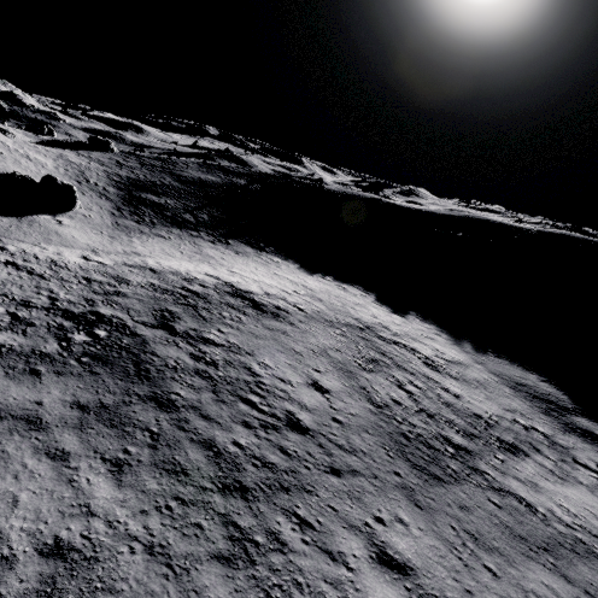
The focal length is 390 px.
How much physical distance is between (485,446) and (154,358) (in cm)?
1523

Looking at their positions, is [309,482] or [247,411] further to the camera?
[247,411]

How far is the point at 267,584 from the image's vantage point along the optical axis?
10.1m

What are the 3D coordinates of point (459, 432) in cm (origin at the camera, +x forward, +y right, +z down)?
(1786, 749, 614)

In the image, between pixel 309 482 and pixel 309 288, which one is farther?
pixel 309 288

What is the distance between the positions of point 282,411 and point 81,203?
103 feet

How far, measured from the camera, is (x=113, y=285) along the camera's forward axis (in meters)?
23.4

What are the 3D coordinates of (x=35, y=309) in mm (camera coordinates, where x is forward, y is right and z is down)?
(18902, -12343, 443)

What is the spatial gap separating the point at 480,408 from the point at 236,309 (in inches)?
581

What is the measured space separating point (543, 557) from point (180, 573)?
11.3 metres

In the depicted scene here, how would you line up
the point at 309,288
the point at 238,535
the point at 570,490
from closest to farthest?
the point at 238,535, the point at 570,490, the point at 309,288

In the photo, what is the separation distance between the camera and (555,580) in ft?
39.4

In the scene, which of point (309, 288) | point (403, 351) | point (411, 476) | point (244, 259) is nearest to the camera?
point (411, 476)

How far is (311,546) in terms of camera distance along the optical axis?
36.8ft

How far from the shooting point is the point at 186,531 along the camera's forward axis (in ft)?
35.6

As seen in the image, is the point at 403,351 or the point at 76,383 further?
the point at 403,351

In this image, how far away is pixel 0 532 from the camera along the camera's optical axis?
32.2 feet

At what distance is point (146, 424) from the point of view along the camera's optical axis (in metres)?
13.9

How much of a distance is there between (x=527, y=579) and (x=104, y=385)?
51.1ft

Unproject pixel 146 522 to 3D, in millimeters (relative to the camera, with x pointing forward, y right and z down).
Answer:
(10831, -4011, 5914)

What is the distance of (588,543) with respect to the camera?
13.7 metres

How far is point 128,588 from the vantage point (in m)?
9.34

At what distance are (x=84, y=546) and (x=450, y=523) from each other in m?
10.7
